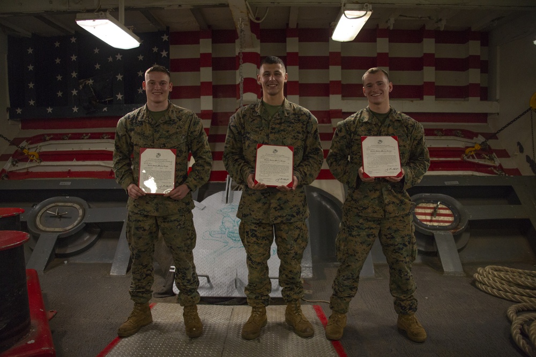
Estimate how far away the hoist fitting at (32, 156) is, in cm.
456.6
